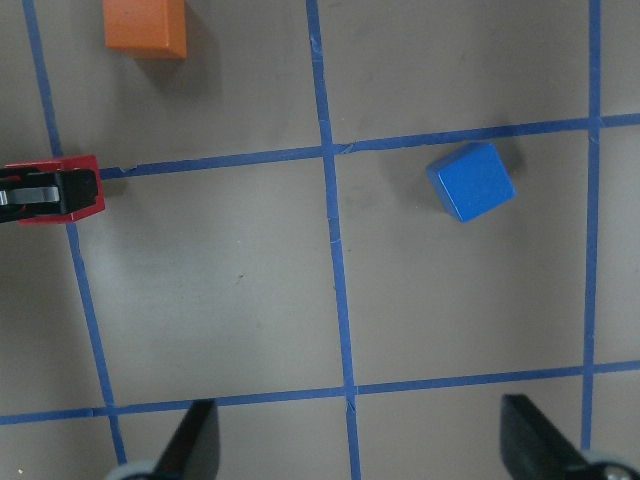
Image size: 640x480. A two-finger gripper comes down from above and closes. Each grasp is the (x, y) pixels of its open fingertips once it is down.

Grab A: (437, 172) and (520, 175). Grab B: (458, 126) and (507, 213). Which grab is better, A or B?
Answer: B

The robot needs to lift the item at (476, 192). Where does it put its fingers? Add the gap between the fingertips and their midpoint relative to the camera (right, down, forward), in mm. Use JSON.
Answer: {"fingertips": [[428, 200], [503, 159]], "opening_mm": 72, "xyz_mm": [124, -51, 400]}

